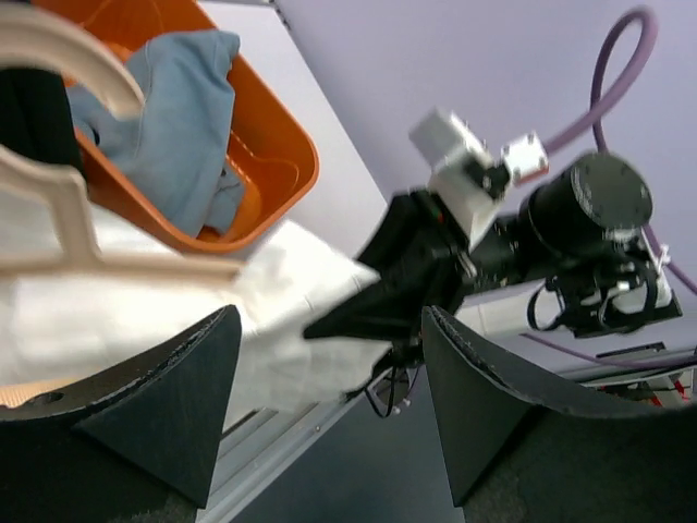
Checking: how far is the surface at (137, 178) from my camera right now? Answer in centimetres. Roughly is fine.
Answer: That's 50 cm.
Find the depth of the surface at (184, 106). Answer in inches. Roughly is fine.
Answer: 21 in or so.
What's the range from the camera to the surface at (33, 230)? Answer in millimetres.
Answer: I'd say 207 mm.
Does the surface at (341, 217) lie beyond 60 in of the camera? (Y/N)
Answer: N.
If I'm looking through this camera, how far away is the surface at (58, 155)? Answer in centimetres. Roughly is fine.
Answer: It's roughly 30 cm from the lens.
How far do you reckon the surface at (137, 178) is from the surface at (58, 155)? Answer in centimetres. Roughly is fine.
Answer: I'd say 21 cm.
